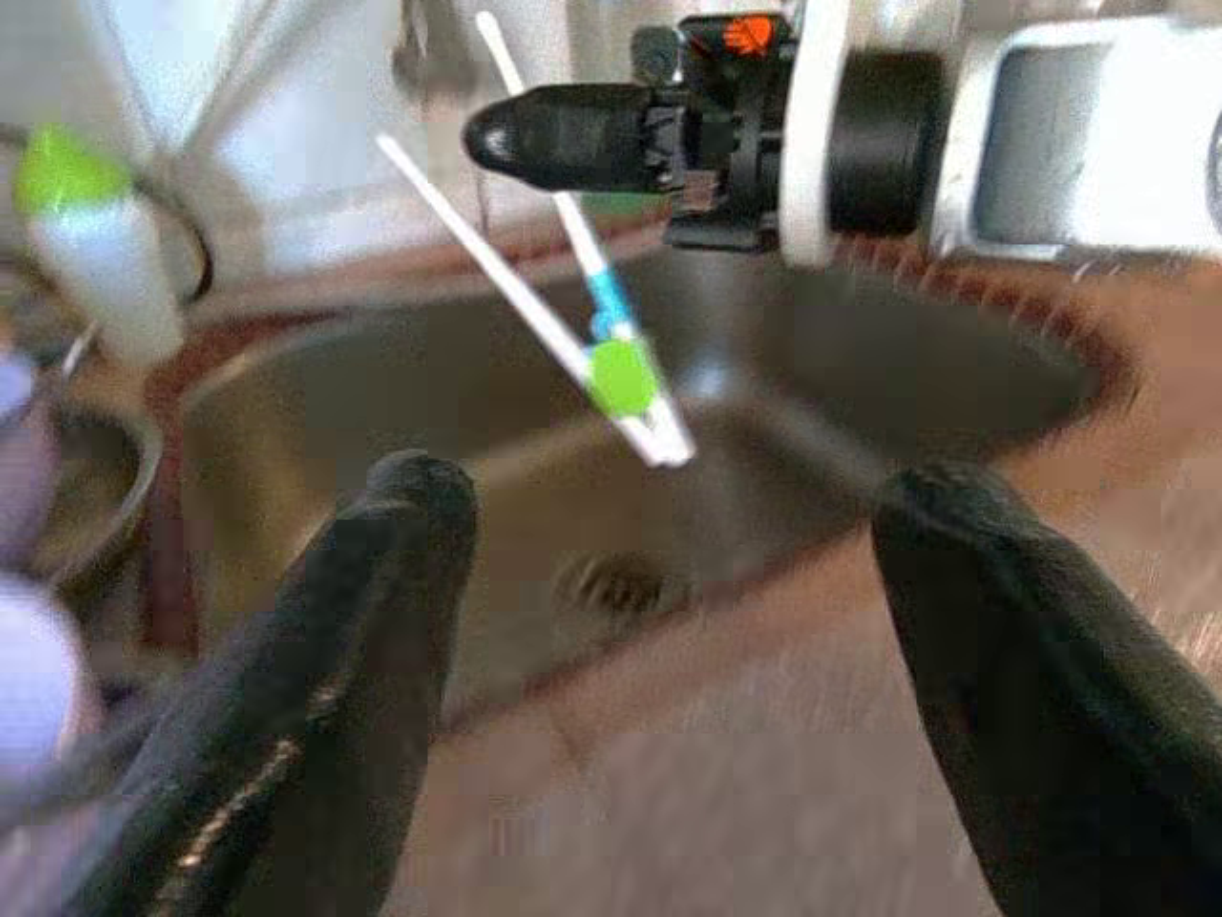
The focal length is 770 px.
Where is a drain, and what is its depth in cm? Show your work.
Position in the image: (631, 591)
Endpoints: (556, 590), (690, 590)
Size in the image = 690 - 556 = 134 px
Real size ~ 8.2 cm
Depth = focal length * real size / size in the image = 770 * 8.2 / 134 = 47.1 cm
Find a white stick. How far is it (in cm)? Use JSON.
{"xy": [527, 304], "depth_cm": 50.4}
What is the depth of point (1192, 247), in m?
0.163
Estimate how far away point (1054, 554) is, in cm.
7.2
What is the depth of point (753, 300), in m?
0.557
